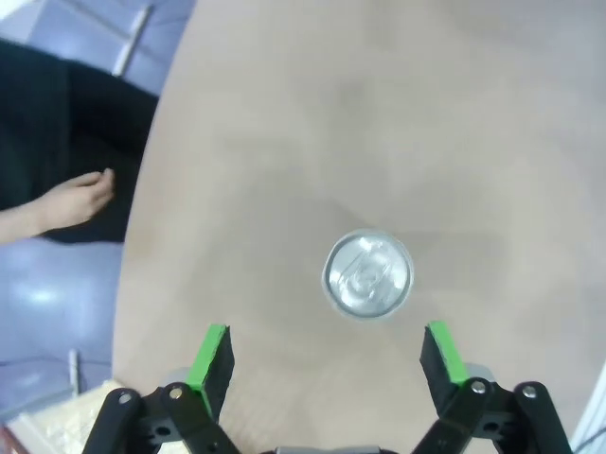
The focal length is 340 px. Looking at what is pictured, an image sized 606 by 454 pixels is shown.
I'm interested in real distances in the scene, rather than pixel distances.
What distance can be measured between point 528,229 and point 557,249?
3.9cm

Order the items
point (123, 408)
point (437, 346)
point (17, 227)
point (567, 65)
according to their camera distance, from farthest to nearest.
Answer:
point (17, 227), point (567, 65), point (437, 346), point (123, 408)

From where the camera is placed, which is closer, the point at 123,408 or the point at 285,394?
the point at 123,408

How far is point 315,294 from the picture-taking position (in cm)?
33.7

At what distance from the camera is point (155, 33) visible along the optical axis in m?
1.50

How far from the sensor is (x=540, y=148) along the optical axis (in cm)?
27.8

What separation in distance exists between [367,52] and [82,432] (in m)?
0.53

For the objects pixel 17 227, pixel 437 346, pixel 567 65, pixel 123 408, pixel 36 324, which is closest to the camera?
pixel 123 408

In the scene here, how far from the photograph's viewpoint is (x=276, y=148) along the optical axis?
0.35 m

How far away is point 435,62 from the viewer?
0.31 m

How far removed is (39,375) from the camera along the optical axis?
167.4 centimetres

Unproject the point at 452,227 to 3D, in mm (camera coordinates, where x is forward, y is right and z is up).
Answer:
(303, 141, 5)

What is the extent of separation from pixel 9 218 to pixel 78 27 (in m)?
2.07

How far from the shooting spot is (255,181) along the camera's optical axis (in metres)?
0.36

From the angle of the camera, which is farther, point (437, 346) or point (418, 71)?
point (418, 71)

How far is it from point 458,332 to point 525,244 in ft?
0.35

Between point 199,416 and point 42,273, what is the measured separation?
225.6 centimetres

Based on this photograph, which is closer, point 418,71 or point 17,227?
point 418,71

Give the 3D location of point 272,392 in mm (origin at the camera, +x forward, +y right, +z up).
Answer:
(348, -33, -174)

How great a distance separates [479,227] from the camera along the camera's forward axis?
0.30 metres

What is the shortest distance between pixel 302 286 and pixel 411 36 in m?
0.29

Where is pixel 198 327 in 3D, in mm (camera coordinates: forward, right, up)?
(374, -119, -109)

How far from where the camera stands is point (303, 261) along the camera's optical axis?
34.2 cm
